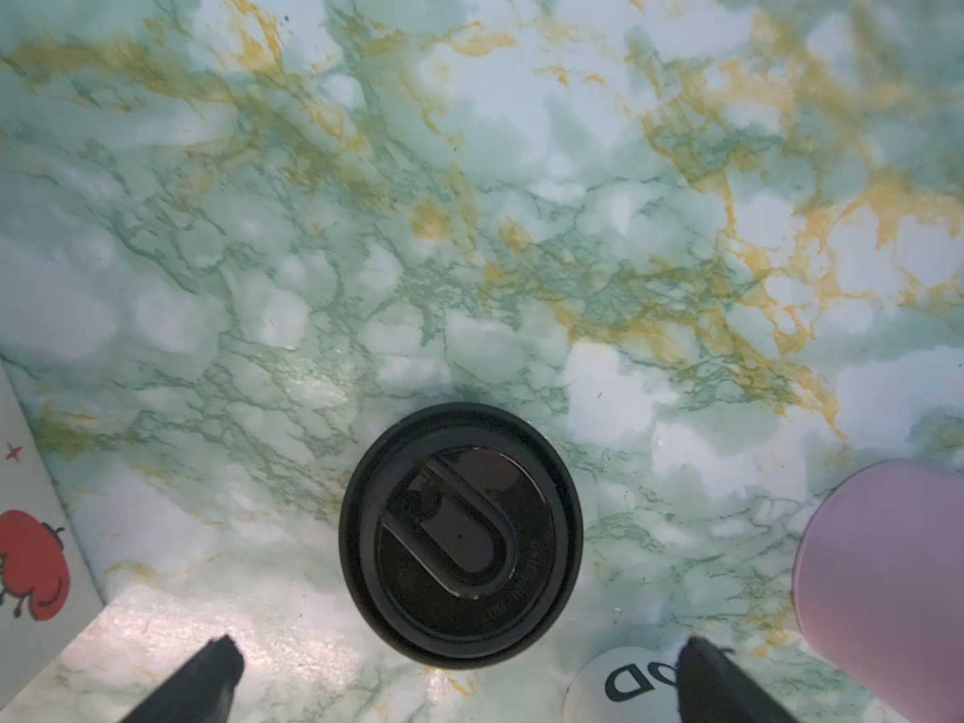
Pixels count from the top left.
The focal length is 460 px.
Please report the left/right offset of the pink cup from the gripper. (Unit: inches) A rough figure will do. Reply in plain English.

The TCP must translate sideways to align with the pink cup, by 7in right.

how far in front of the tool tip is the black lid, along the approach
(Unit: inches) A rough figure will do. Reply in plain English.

The along-axis distance from the fingertips to the black lid works out to 2in.

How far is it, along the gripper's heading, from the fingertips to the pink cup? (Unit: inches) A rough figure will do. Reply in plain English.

Only counting the approach direction, the pink cup is forward of the fingertip plane by 3in.

